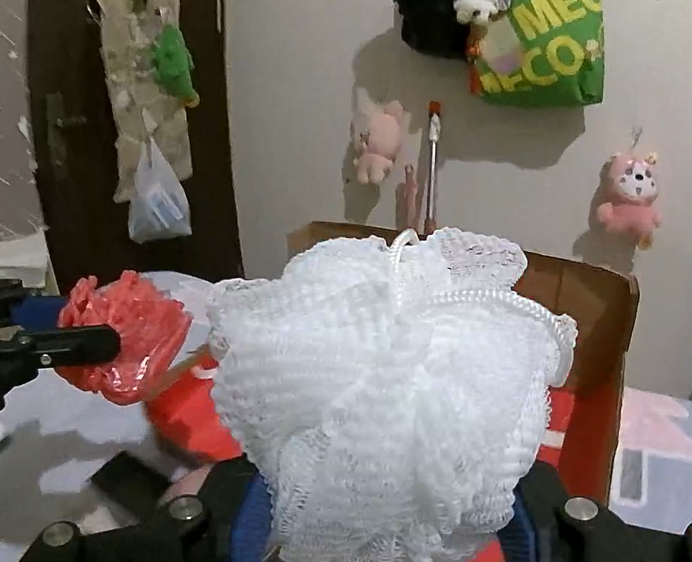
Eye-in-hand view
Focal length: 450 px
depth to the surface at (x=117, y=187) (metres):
1.3
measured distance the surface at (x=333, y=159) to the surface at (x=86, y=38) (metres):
0.9
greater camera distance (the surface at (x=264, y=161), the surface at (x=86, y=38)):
surface at (x=264, y=161)
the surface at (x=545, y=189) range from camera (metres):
1.2
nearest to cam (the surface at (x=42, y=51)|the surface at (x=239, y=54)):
surface at (x=42, y=51)
